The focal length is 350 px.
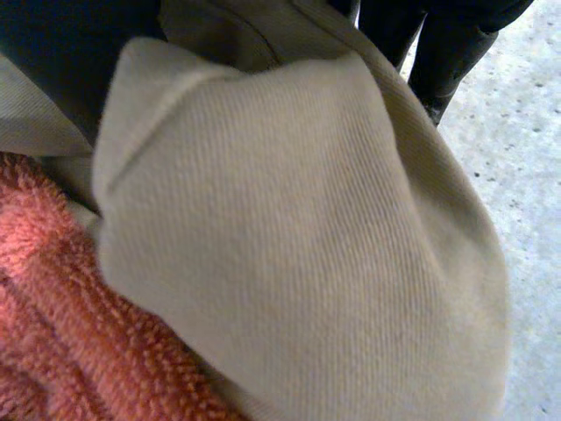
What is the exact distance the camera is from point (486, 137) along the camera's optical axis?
50.9cm

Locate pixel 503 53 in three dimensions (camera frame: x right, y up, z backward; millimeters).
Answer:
(354, 240, -535)

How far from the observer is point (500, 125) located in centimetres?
50.9

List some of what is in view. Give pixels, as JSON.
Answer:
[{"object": "beige cloth", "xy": [298, 228]}, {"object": "orange towel", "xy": [96, 342]}]

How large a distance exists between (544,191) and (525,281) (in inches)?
5.10

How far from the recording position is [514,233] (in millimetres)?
469

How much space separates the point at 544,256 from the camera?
0.455 m

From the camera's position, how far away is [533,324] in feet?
1.441

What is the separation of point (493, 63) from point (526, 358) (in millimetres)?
428

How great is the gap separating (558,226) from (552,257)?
4.3 cm

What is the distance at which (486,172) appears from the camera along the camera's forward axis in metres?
0.496

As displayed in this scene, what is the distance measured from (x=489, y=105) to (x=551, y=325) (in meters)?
0.318

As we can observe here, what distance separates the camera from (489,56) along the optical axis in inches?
21.22

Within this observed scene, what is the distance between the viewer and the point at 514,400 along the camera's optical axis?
424 millimetres

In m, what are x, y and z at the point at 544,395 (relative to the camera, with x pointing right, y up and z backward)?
(0.327, -0.230, -0.420)
